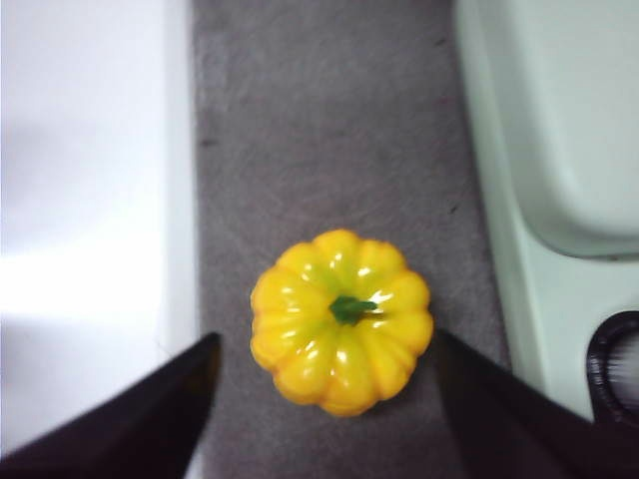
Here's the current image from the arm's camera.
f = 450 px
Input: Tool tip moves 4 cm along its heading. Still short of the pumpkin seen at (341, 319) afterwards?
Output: Yes.
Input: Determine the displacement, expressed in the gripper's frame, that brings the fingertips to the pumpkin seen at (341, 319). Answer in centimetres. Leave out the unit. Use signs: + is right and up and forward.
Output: (0.5, -2.5, 5.4)
